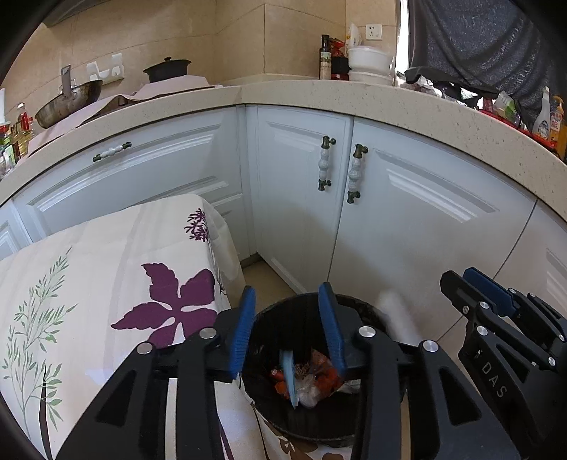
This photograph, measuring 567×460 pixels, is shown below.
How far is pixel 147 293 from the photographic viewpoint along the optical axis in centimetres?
17.1

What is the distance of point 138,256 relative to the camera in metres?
0.211

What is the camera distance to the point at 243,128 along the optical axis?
62.1cm

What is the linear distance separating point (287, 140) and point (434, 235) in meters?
0.397

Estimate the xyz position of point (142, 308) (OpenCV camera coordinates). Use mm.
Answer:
(-129, 64, 157)

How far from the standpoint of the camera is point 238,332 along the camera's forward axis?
8.1 centimetres

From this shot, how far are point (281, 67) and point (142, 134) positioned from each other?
537mm

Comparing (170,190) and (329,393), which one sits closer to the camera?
(329,393)

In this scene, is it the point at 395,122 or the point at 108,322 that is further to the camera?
the point at 395,122

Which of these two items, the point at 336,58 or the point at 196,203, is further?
the point at 336,58

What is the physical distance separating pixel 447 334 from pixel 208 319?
0.444 metres

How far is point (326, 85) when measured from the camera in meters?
0.313

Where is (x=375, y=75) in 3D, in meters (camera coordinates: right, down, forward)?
(0.318, -0.578, 0.567)

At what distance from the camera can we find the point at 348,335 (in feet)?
0.256

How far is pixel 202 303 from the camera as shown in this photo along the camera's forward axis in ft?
0.553

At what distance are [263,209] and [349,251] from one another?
36.7 centimetres

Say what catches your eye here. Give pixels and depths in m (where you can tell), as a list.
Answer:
- light blue wrapper (288, 379)
- beige counter (389, 103): 0.245 m
- leaf-print cloth (106, 283): 0.174 m
- bottle (324, 58): 0.589 m
- wok (67, 105)
- white wrapper (396, 314)

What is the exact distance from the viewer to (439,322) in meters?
0.333
